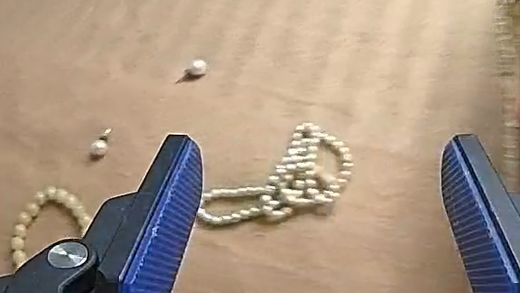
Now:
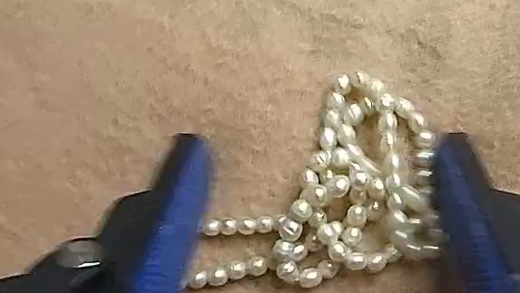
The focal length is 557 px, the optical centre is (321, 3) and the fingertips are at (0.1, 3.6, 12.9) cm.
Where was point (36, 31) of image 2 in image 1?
[149, 110]
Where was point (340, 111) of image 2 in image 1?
[298, 141]
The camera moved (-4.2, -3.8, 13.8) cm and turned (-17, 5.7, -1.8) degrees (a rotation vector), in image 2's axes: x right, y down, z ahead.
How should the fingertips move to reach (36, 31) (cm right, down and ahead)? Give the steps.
In image 1: (149, 110)
Lens distortion: noticeable, but triangulation still works here
Without the rotation = (149, 110) rotated by (17, -5.7, 1.8) degrees = (87, -63)
Disparity in y = -63 - 31 = -94 px
Pixels from centre = -63 - 3 = -66 px
Depth = (focal length · move down - pixels from centre · move ahead) / disparity = (557 · (-3.8) - (-66) · 13.8) / (-94) = (-2116.6 - (-910.8)) / (-94) = -1205.8 / (-94) = 12.8 cm
Right of the camera ≈ -7.2 cm
Down from the camera ≈ 0.7 cm
Offset = (right, down, depth) - fingertips = (-7.2, 0.7, 12.8) - (0.1, 3.6, 12.9) = (-7.3, -2.9, -0.1) cm
Would the fingertips close on that exact spot? no
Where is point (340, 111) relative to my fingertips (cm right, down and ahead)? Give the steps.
In image 1: (298, 141)
Lens distortion: small
Without the rotation = (298, 141) rotated by (17, -5.7, 1.8) degrees = (241, -28)
Disparity in y = -28 - 111 = -139 px
Pixels from centre = -28 - 3 = -31 px
Depth = (focal length · move down - pixels from centre · move ahead) / disparity = (557 · (-3.8) - (-31) · 13.8) / (-139) = (-2116.6 - (-427.8)) / (-139) = -1688.8 / (-139) = 12.1 cm
Right of the camera = (x - centre x) · depth / focal length = (340 - 321) · 12.1 / 557 = 0.4 cm
Down from the camera = (y - centre y) · depth / focal length = (111 - 3) · 12.1 / 557 = 2.3 cm
Offset = (right, down, depth) - fingertips = (0.4, 2.3, 12.1) - (0.1, 3.6, 12.9) = (0.3, -1.3, -0.8) cm
Would the fingertips close on that exact spot? maybe
